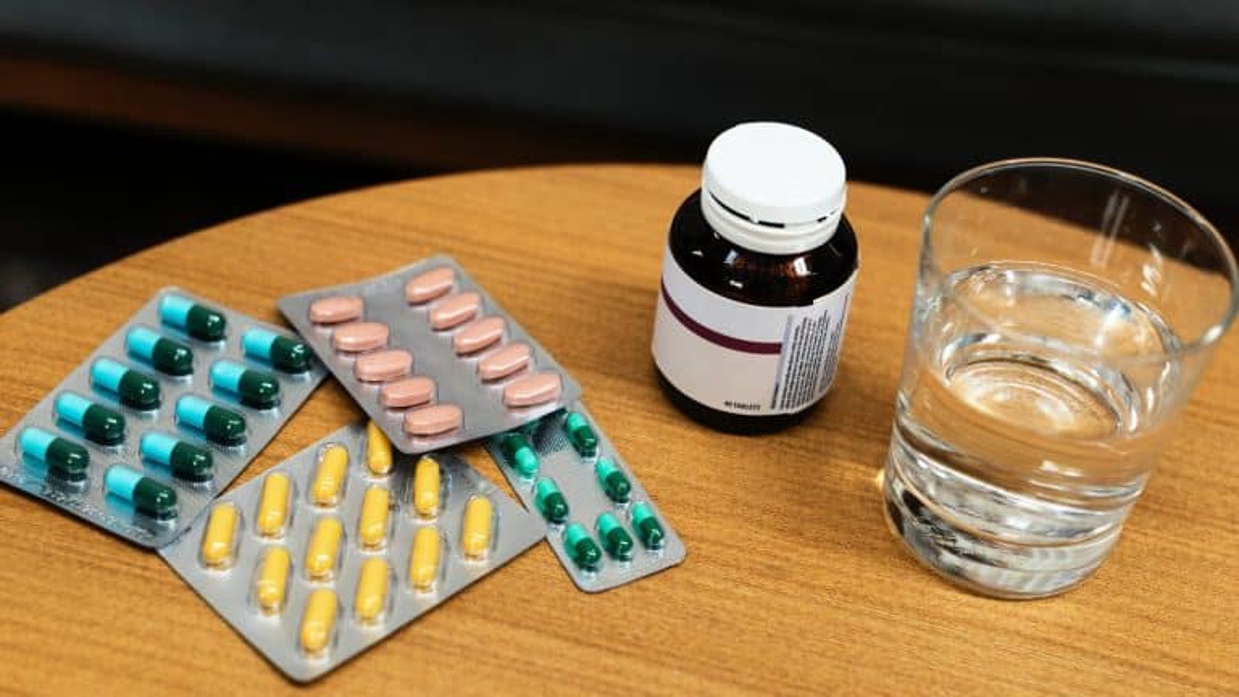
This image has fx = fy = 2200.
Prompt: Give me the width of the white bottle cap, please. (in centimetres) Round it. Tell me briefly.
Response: roughly 4 centimeters

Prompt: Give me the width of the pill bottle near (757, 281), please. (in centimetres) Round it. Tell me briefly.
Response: roughly 5 centimeters

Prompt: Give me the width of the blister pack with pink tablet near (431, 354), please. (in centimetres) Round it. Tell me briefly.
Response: roughly 5 centimeters

